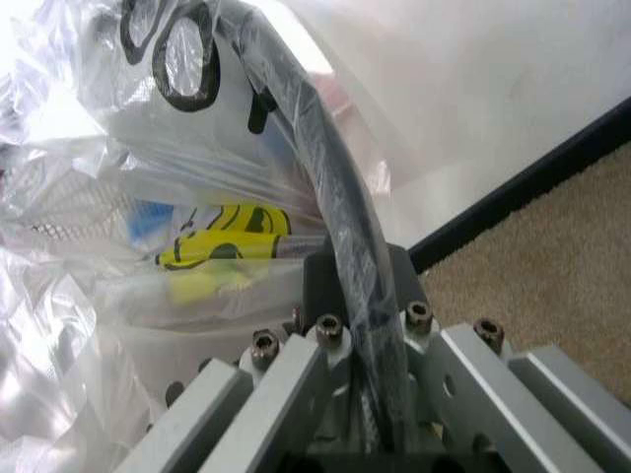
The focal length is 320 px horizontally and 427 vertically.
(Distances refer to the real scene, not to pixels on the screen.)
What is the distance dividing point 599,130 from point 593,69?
0.075 metres

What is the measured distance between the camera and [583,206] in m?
0.444

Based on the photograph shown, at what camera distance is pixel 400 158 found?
46.4 cm

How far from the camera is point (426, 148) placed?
455 mm

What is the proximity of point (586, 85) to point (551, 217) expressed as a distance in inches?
5.43

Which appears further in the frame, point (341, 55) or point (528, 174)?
point (528, 174)

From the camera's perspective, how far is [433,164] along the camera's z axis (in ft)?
1.536

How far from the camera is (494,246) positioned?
0.505 m

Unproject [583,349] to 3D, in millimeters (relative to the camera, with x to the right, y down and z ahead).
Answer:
(324, 98, 378)

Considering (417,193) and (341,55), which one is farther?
(417,193)

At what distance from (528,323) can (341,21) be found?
1.256ft

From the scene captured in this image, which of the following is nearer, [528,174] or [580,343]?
[580,343]

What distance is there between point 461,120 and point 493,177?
9.8 cm

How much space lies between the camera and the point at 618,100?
0.420 meters

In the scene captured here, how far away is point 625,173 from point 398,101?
1.039 ft

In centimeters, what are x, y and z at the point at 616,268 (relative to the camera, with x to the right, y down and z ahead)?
(37.6, 2.6, 39.1)

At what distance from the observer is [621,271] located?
38.7 centimetres

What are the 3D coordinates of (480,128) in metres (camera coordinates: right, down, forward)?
(0.233, -0.116, 0.439)

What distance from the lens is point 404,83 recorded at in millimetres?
409

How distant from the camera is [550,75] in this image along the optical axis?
0.403 meters

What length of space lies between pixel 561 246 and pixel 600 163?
11.1 cm
